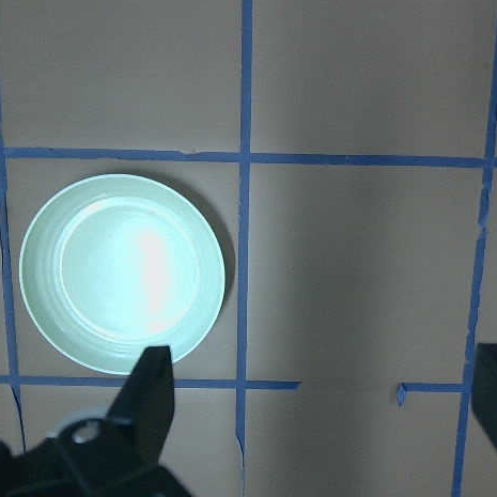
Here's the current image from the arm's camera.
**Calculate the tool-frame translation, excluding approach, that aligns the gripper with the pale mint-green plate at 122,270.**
left: 0.183 m, then down: 0.064 m

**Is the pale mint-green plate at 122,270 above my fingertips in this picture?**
yes

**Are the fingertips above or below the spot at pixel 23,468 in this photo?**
above

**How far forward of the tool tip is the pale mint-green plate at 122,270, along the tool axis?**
roughly 0.333 m

